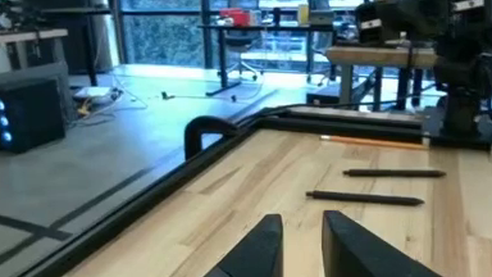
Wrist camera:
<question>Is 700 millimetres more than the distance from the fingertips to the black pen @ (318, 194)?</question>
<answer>yes</answer>
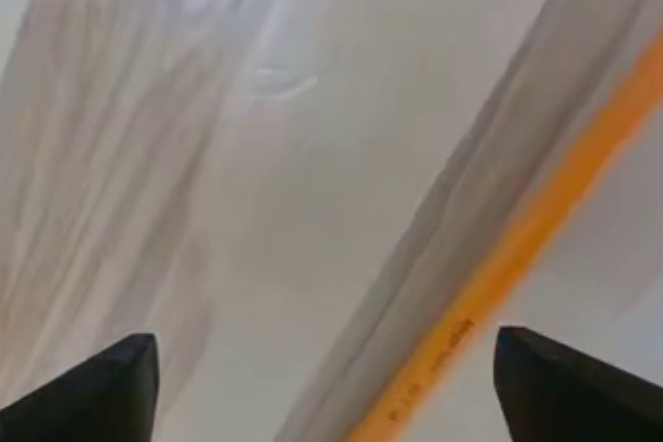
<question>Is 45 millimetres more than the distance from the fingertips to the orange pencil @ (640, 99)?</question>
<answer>no</answer>
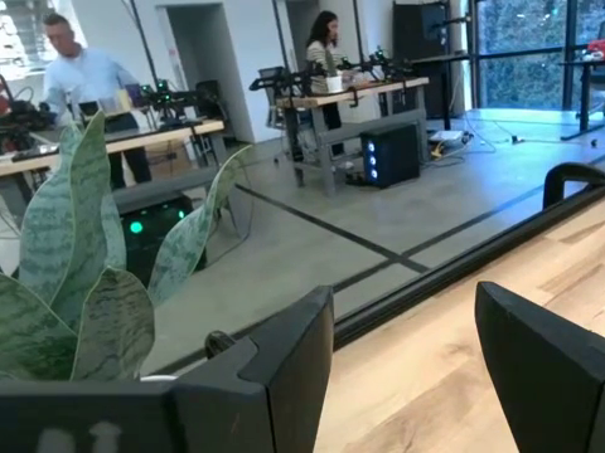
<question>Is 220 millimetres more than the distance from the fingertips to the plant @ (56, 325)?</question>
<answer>yes</answer>
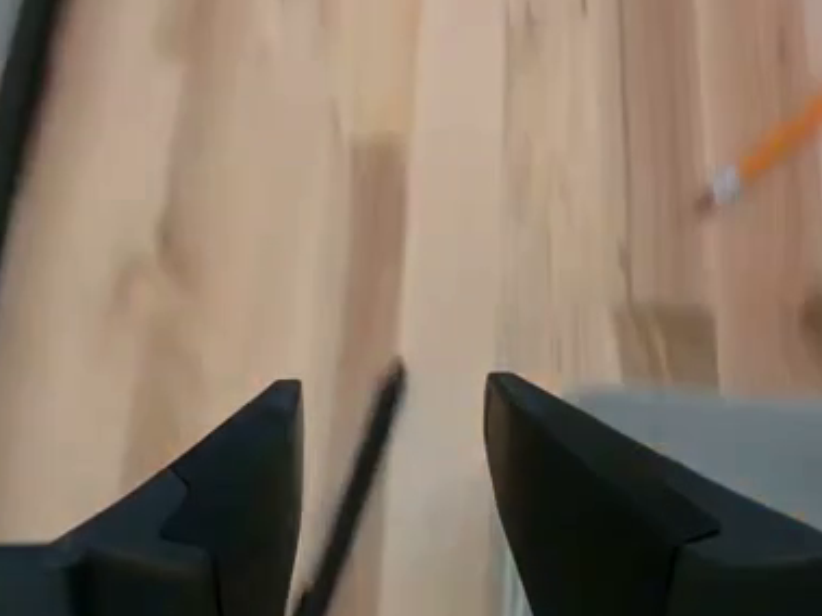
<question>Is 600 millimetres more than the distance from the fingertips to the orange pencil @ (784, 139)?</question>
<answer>yes</answer>
